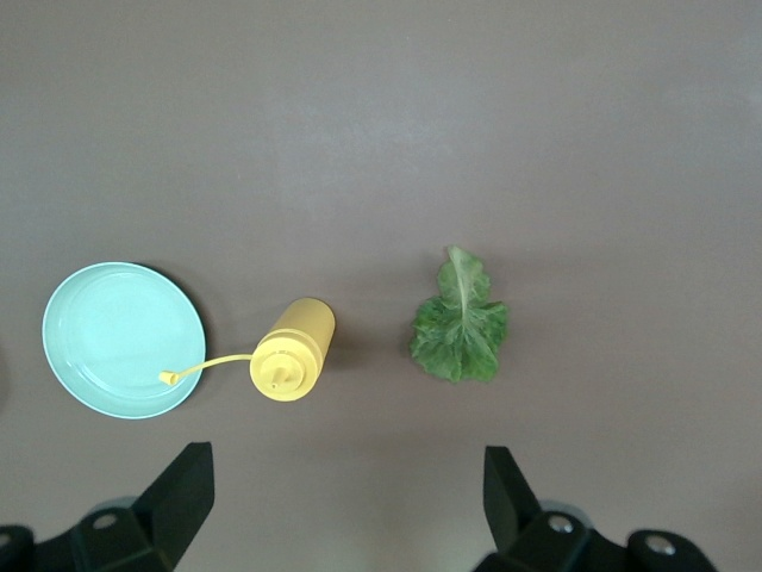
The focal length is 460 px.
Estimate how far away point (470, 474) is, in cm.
61.3
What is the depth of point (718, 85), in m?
0.513
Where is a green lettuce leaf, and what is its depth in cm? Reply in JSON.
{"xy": [461, 328], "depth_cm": 55.4}
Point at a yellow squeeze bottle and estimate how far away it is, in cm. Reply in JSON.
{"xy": [287, 362], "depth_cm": 40.1}
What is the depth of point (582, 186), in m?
0.537
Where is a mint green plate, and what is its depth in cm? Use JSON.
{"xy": [120, 324], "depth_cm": 57.2}
